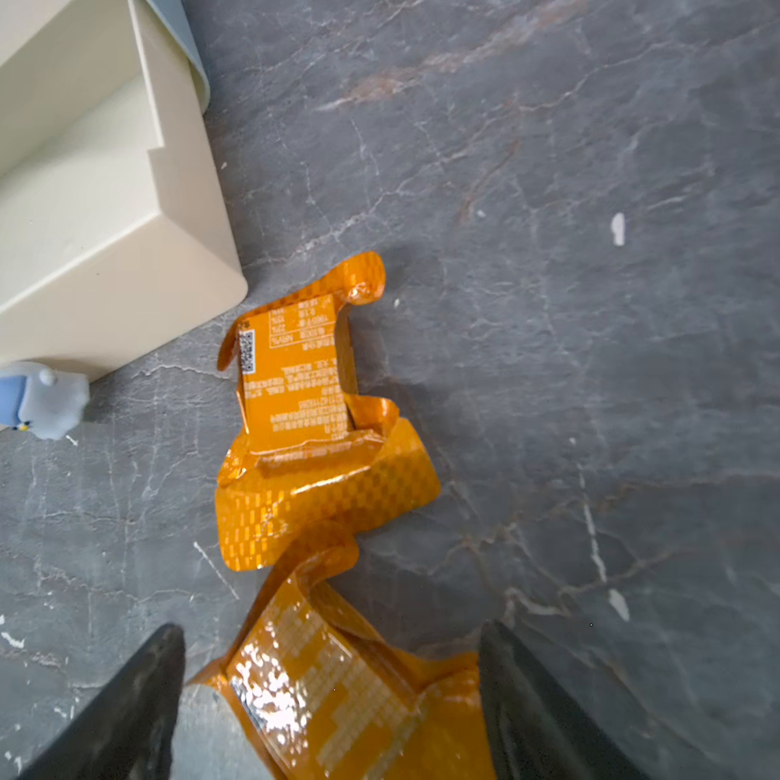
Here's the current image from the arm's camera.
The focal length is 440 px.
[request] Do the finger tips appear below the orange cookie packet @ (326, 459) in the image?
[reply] yes
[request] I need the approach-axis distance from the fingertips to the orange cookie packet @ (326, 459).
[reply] about 3.8 cm
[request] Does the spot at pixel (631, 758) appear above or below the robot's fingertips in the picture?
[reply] below
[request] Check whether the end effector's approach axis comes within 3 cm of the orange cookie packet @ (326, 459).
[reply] yes
